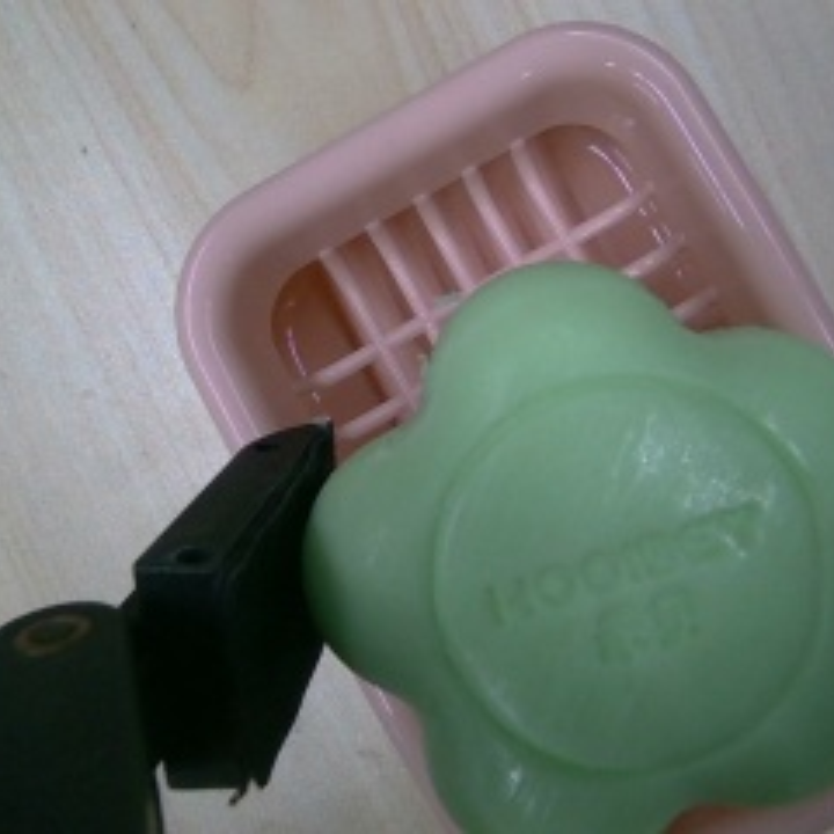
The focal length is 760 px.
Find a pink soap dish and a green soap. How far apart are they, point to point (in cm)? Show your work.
Pink soap dish: at (557, 158), depth ≈ 12.6 cm
Green soap: at (589, 543), depth ≈ 7.0 cm
Offset across the image ≈ 5.5 cm
Depth offset = 12.6 − 7.0 = 5.6 cm
Total distance = √(offset across the image² + depth offset²) = √(5.5² + 5.6²) = 7.8 cm
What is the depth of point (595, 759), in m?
0.070
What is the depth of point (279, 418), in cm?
11.1
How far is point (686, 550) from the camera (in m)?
0.070
